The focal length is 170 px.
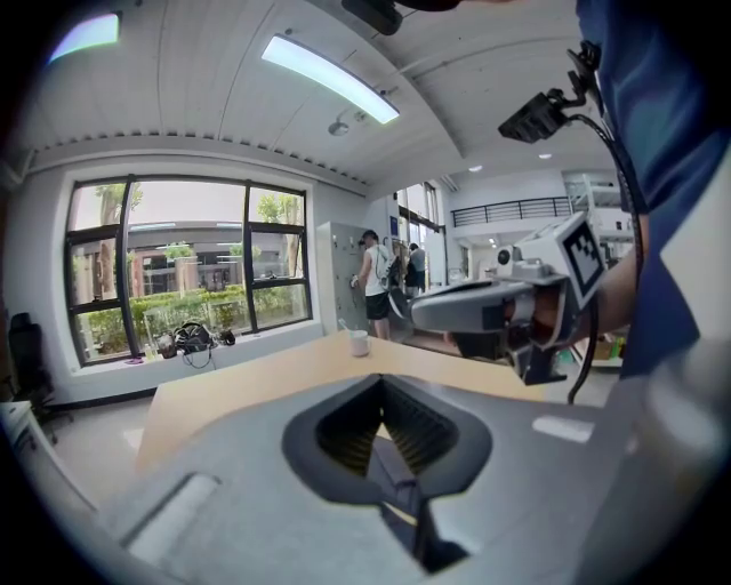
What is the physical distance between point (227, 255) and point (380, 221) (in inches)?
113.94

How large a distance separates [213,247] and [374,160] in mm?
2594

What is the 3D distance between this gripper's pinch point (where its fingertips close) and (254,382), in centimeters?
63.7

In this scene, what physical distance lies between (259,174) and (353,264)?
1832 mm

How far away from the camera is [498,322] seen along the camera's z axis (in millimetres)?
95

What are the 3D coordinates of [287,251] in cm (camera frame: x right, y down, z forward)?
(-129.9, -57.0, 248.9)

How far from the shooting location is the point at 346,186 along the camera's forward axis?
272.8 cm

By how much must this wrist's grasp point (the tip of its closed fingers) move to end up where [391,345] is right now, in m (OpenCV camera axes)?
(0.091, 0.222, 0.686)

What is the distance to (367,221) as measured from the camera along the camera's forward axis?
128.64 inches

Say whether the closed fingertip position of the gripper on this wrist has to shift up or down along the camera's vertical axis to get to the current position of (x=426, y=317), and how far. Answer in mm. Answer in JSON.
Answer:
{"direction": "up", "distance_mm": 33}

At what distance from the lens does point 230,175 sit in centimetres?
163.3

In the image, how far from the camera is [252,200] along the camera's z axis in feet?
6.531

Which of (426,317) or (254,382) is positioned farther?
(254,382)

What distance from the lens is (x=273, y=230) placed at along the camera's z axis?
7.404ft

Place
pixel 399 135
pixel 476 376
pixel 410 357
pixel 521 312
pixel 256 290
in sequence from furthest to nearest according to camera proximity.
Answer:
pixel 256 290
pixel 399 135
pixel 410 357
pixel 476 376
pixel 521 312

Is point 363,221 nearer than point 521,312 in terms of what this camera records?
No

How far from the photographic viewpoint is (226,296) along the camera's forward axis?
1.871 metres

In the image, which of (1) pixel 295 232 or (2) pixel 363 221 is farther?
(2) pixel 363 221

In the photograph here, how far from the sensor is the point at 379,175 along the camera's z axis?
9.040ft

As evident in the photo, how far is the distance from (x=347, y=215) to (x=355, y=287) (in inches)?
54.06

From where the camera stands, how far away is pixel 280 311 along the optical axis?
8.030ft

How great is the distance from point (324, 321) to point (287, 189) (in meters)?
2.164

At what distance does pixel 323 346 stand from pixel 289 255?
2156 mm

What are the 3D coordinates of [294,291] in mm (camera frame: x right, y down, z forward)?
(-1225, 56, 2611)

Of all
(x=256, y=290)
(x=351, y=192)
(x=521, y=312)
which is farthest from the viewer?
(x=351, y=192)

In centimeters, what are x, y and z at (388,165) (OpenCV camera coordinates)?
(29.8, -200.9, 242.9)

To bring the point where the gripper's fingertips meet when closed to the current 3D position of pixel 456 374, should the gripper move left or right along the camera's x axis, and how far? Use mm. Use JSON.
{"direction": "right", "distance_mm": 281}
